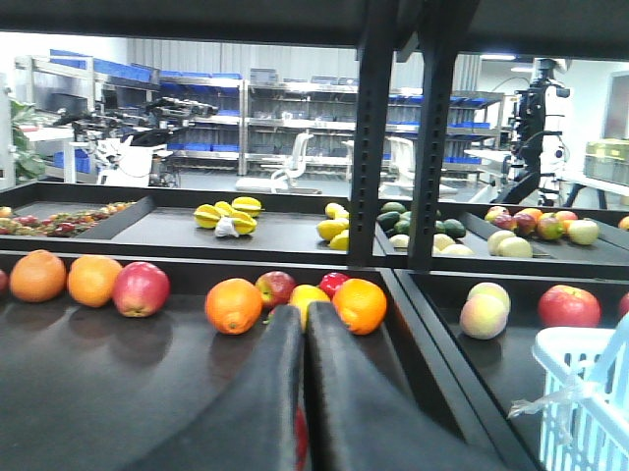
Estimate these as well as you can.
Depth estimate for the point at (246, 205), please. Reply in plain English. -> Somewhere near 1.629 m.
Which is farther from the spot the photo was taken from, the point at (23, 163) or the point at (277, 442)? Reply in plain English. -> The point at (23, 163), I'd say.
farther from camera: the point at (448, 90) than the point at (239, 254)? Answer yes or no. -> no
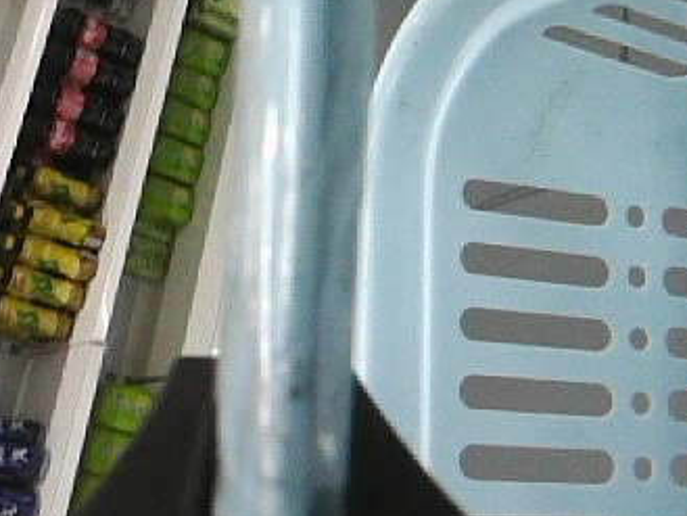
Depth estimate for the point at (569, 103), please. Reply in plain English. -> Somewhere near 0.265 m.
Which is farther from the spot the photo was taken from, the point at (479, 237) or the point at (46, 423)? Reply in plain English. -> The point at (46, 423), I'd say.
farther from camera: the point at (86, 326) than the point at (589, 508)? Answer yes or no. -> yes
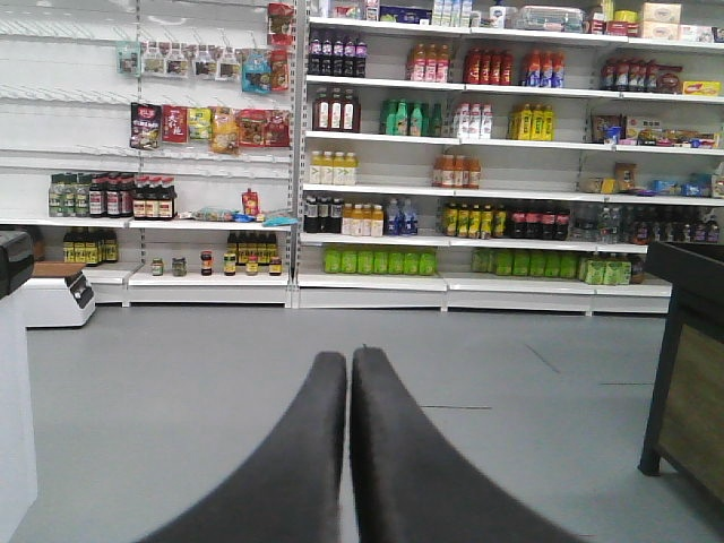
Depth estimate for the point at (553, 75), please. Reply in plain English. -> Somewhere near 3.182 m.
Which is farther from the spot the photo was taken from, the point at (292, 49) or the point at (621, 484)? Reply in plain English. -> The point at (292, 49), I'd say.
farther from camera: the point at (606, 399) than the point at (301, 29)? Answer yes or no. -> no
